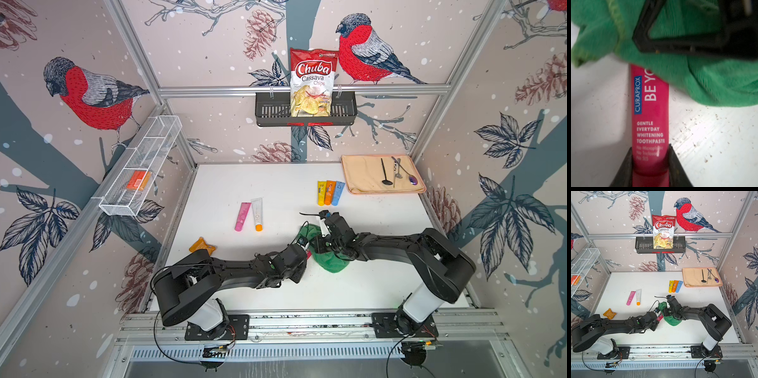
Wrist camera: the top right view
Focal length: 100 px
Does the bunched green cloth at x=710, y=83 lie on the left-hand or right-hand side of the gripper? right
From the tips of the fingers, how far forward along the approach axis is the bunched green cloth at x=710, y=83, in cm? 1.2
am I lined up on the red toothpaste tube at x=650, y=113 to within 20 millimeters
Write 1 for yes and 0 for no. 0
